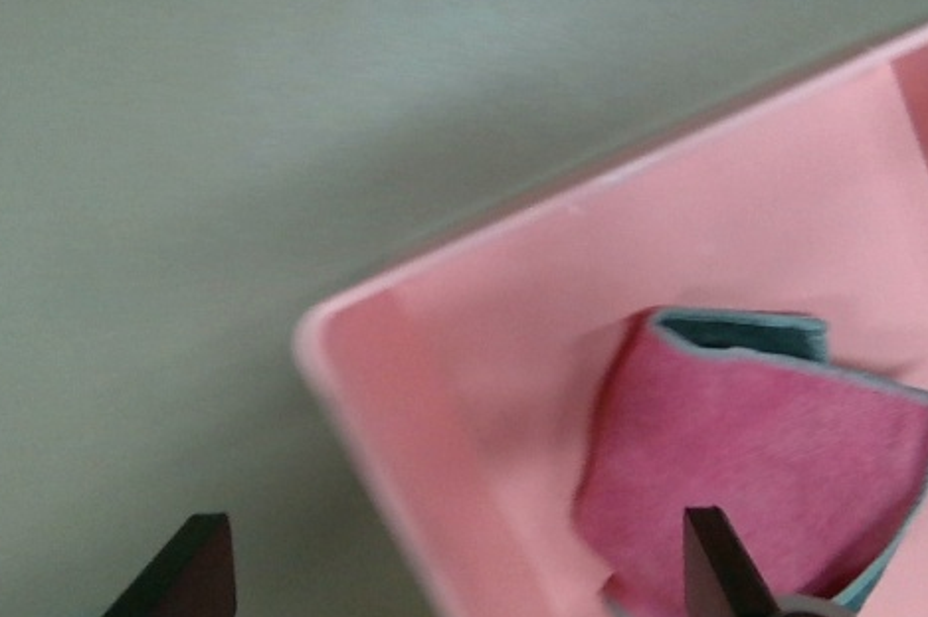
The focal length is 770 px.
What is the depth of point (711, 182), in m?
0.314
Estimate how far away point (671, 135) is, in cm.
31.3
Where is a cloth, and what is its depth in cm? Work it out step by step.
Location: (774, 469)
Edge pixels: (594, 411), (887, 563)
Apparent size = √((887 - 594)² + (563 - 411)²) = 330 px
Actual size ≈ 13.4 cm
Distance from the camera = focal length · actual size / apparent size = 770 · 13.4 / 330 = 31.3 cm
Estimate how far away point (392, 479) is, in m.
0.233
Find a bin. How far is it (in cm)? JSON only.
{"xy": [469, 558], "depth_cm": 27.0}
